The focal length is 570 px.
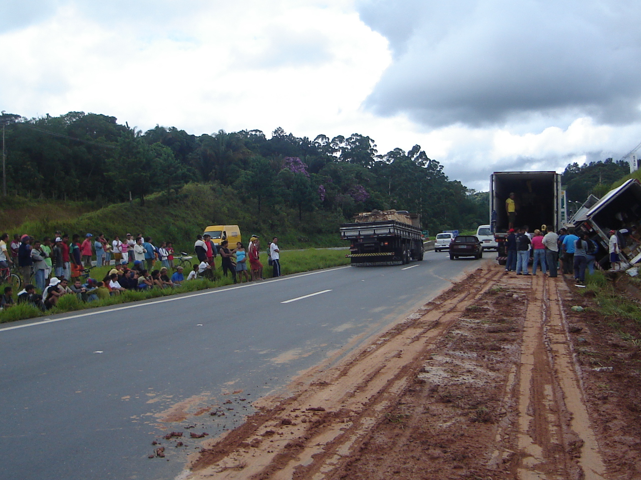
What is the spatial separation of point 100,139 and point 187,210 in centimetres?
1474

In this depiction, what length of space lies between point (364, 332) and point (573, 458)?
195 inches

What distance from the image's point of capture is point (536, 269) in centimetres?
1891

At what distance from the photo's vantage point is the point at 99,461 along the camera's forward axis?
13.4 feet

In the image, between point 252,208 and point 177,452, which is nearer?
point 177,452

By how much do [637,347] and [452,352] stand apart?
2.43m

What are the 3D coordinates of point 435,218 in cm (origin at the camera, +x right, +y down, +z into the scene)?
(1510, -287, 7596)

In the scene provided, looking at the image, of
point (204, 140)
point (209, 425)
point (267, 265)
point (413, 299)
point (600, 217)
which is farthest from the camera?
point (204, 140)

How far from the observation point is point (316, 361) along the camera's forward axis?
23.2 feet

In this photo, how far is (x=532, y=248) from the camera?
64.6ft

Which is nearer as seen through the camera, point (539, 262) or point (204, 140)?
point (539, 262)

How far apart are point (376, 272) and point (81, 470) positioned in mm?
18432

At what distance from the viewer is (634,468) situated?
3988 millimetres

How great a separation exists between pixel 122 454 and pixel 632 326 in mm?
8047

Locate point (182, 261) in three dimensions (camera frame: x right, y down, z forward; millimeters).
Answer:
(-5711, 884, 23471)

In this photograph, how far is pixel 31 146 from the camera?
4963 cm

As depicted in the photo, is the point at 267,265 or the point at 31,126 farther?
the point at 31,126

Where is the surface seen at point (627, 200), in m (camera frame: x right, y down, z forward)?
(9.28, -1.20, 17.60)

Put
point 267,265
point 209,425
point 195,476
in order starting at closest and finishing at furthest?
point 195,476
point 209,425
point 267,265

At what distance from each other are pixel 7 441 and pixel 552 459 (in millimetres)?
4100

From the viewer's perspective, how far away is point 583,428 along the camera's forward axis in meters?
4.72

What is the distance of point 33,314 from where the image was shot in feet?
37.1

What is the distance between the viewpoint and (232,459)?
413cm
